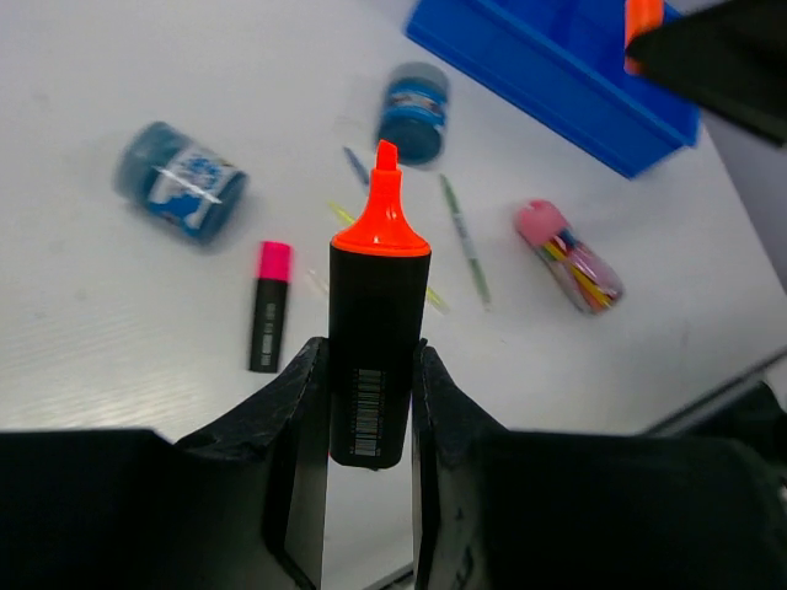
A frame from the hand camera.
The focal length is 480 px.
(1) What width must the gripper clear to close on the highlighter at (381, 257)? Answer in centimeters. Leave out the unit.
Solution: 2.6
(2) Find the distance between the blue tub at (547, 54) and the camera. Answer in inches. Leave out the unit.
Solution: 19.2
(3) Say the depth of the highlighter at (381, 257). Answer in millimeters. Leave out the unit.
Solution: 127
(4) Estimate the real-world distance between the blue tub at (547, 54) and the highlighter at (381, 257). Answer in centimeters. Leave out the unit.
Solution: 46.1
